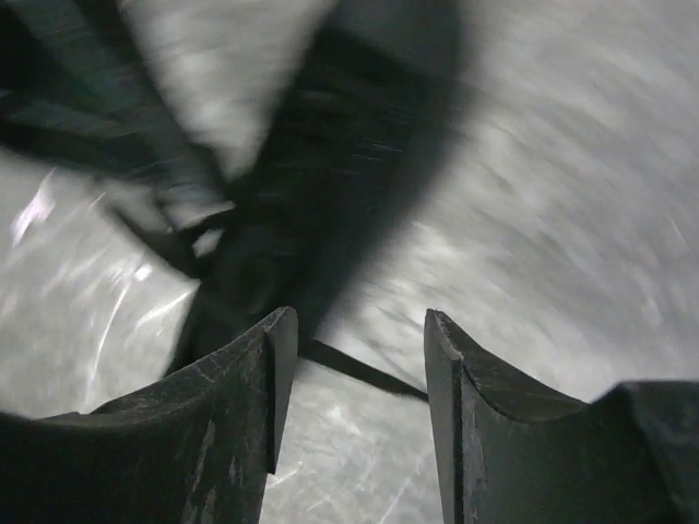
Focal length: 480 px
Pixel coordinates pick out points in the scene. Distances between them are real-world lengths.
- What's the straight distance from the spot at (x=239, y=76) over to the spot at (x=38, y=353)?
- approximately 21.8 centimeters
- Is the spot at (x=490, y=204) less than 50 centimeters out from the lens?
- yes
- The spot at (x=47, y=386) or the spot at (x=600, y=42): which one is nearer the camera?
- the spot at (x=600, y=42)
